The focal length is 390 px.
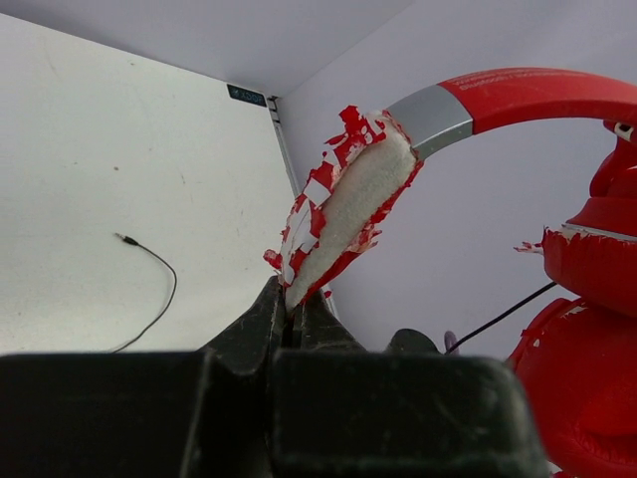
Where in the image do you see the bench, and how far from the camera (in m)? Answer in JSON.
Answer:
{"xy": [101, 149], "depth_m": 0.568}

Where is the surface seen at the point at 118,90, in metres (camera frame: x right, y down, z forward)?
(-0.307, -0.244, 0.620)

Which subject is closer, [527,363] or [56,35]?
[527,363]

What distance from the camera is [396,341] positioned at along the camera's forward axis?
447 mm

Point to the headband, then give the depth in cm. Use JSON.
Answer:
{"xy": [348, 209], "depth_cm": 9.8}

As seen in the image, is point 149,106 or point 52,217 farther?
point 149,106

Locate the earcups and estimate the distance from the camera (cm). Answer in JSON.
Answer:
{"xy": [587, 378], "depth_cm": 14.9}

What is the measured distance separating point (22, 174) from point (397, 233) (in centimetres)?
63.4

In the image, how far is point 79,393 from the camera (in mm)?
33

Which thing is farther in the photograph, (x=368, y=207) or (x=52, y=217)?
(x=52, y=217)

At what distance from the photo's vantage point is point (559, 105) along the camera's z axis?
94 millimetres

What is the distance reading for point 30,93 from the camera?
0.517 metres

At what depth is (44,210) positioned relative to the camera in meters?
0.489

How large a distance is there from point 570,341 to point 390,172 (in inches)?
4.52

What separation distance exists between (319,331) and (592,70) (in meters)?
0.715

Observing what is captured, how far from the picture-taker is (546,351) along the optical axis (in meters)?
0.156

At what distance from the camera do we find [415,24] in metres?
0.749

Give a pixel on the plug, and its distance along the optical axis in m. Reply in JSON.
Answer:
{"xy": [122, 238], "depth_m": 0.555}

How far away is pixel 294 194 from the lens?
889mm

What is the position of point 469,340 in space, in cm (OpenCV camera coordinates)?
(30.0, 18.4, 73.7)

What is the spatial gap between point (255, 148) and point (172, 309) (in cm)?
39.4
